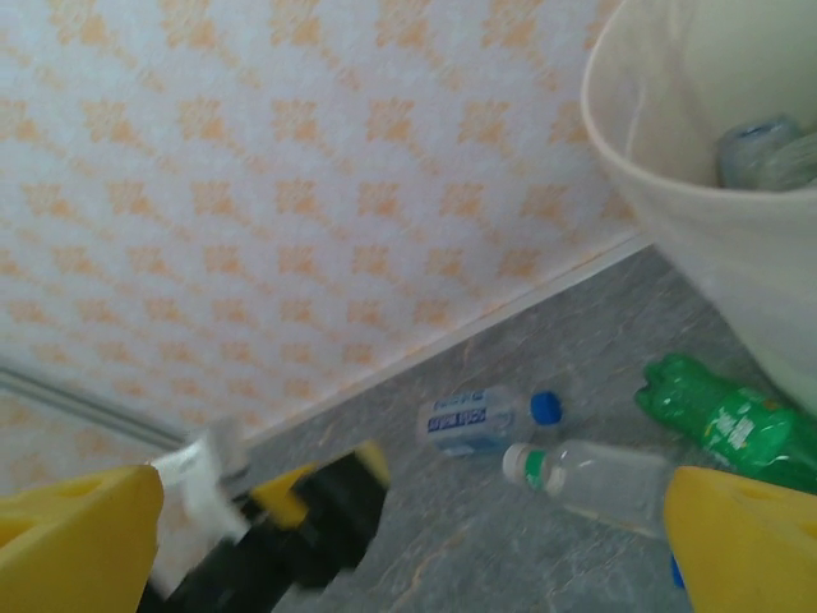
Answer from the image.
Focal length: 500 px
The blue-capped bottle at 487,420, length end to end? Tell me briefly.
Probably 16.0 cm.
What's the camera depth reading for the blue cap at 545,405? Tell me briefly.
Looks like 49.4 cm.
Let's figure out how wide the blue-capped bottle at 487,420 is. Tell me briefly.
I'd put it at 7.0 cm.
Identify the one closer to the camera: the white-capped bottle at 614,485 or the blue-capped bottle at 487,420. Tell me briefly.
I'd say the white-capped bottle.
